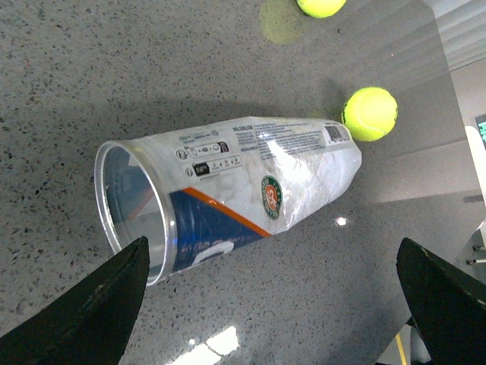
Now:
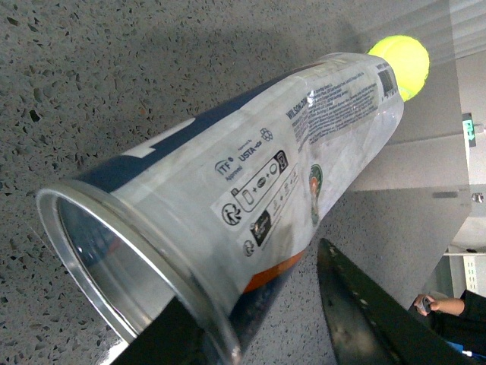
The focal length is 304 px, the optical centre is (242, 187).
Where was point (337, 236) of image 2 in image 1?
[334, 250]
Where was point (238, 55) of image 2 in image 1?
hidden
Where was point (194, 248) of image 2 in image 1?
moved
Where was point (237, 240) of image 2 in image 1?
moved
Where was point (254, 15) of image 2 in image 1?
[251, 100]
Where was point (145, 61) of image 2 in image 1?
hidden
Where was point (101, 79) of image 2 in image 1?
hidden
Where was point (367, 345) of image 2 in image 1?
on the gripper
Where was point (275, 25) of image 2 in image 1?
[268, 101]
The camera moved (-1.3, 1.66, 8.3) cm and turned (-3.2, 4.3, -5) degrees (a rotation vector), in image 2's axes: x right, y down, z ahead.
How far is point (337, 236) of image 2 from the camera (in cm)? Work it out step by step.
Match in image 1: (334, 250)
Lens distortion: small
With the camera's turn undone = (334, 250) rotated by (3.2, -4.3, 5) degrees = (304, 238)
Disparity in x = 304 - 337 = -33 px
Pixels from centre = 304 - 242 = 62 px
Depth = (focal length · move right - pixels from centre · move ahead) / disparity = (304 · (-1.3) - 62 · 8.3) / (-33) = (-395.2 - 514.6) / (-33) = -909.8 / (-33) = 27.6 cm
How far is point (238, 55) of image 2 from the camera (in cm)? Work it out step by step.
Match in image 1: hidden, so can't triangulate
Depth by eye ≈ 19.1 cm
